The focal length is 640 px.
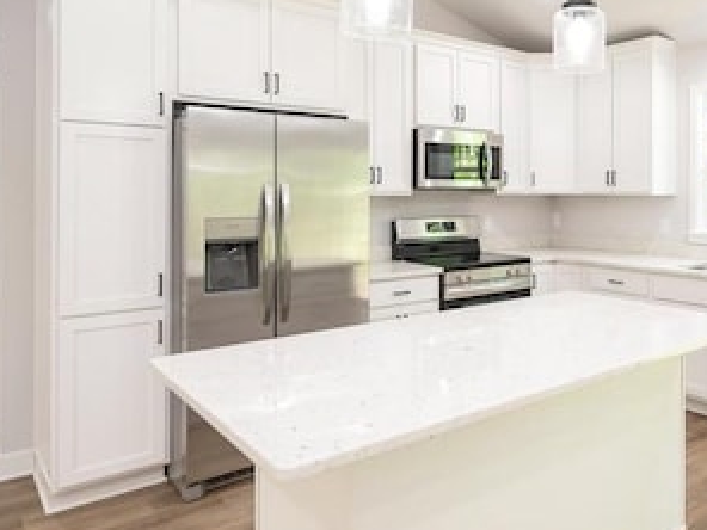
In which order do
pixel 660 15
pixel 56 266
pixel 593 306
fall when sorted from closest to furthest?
pixel 593 306 → pixel 56 266 → pixel 660 15

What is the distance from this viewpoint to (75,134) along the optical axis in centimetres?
320

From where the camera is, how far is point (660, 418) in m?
2.34

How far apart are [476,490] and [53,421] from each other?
217 cm

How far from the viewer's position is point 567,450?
6.70 ft

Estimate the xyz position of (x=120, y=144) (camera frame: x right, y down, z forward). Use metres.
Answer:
(-1.02, -0.57, 3.29)

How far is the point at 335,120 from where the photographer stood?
3.52 m

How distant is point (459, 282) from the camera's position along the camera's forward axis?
13.6 feet

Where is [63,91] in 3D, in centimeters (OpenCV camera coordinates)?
(-121, -77, 316)

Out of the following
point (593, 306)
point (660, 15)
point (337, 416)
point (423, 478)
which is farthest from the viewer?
point (660, 15)

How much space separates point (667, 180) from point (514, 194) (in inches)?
47.5

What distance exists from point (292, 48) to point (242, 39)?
0.27 m

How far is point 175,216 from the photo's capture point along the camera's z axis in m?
3.36

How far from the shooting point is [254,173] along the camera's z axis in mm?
3339

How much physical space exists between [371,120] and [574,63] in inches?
83.4

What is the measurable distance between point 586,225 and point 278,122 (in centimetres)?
287

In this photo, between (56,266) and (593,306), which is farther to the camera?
(56,266)

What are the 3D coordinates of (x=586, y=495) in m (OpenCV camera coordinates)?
(0.81, 0.79, 2.12)

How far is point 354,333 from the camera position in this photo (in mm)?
2340

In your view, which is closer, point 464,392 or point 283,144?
point 464,392

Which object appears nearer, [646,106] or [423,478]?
[423,478]

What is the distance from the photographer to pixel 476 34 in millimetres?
5009

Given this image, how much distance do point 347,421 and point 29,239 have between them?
2.90m
